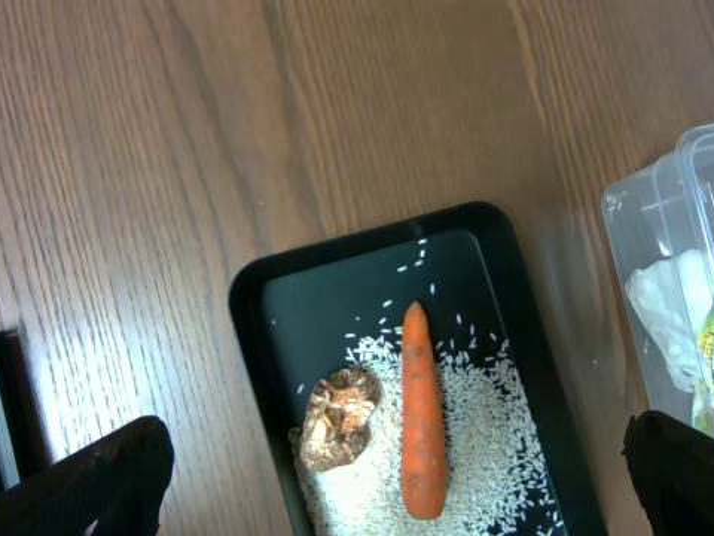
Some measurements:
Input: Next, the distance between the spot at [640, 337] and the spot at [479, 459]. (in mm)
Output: 158 mm
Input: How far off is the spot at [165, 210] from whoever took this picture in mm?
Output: 322 mm
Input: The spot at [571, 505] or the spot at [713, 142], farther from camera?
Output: The spot at [571, 505]
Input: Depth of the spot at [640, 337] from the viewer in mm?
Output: 356 mm
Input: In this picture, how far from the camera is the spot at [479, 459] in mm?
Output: 329 mm
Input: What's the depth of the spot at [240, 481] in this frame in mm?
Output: 310 mm
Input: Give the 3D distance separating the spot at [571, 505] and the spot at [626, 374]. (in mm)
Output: 107 mm
